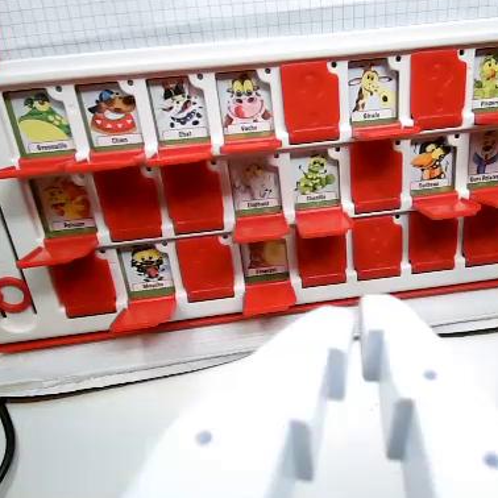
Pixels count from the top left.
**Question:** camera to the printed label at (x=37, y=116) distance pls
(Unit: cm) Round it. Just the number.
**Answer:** 22

